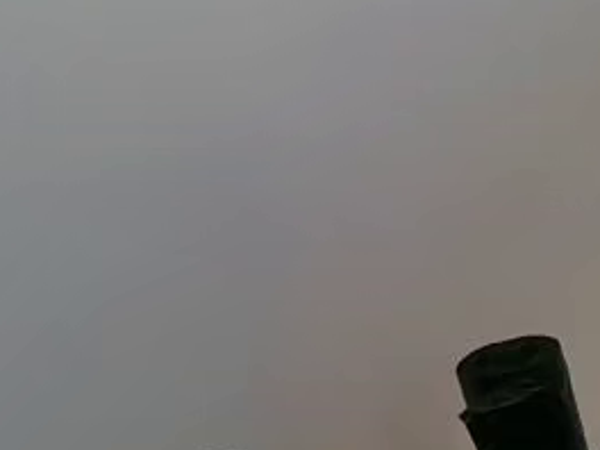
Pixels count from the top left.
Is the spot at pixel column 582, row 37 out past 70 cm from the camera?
Nope.
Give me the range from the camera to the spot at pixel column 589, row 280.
56.3 cm, roughly.
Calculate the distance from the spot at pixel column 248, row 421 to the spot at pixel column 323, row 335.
Somewhere around 6.1 cm.
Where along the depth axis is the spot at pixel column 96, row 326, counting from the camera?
Depth: 46.0 cm.
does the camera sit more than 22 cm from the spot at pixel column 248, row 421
Yep.
